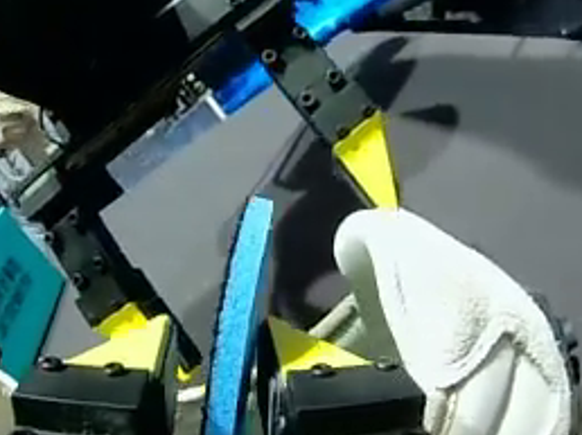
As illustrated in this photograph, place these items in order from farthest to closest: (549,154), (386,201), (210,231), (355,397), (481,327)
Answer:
1. (210,231)
2. (549,154)
3. (386,201)
4. (481,327)
5. (355,397)

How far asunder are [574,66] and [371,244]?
0.319m

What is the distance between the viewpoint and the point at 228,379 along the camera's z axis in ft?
0.327

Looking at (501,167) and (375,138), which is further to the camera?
(501,167)

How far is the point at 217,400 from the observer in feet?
0.313

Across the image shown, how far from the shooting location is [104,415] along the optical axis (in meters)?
0.068

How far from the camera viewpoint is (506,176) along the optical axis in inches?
11.18

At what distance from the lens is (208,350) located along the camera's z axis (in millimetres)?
333

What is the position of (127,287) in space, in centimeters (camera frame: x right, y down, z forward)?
(-5.8, 2.6, 16.5)

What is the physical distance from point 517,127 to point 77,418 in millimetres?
330

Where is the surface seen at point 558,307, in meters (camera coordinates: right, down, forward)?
(0.122, 0.045, 0.192)

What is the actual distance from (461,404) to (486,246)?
6.93 inches

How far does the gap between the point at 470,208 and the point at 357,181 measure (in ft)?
0.512

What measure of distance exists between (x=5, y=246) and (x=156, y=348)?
0.538 m

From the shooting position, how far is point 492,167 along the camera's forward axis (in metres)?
0.299

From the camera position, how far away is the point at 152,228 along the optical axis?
614mm

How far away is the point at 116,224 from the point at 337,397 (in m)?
0.709

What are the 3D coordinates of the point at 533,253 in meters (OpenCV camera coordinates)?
(0.126, 0.022, 0.226)

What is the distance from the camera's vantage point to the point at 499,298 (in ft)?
0.325

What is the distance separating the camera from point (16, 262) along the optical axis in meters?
0.540

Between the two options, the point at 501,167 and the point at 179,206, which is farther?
the point at 179,206

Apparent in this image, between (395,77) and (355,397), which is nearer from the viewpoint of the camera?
(355,397)

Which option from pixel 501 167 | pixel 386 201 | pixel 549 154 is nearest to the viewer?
pixel 386 201
